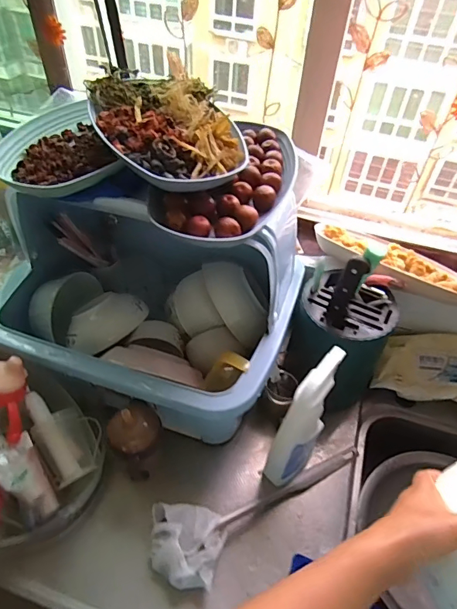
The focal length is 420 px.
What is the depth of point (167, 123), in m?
0.539
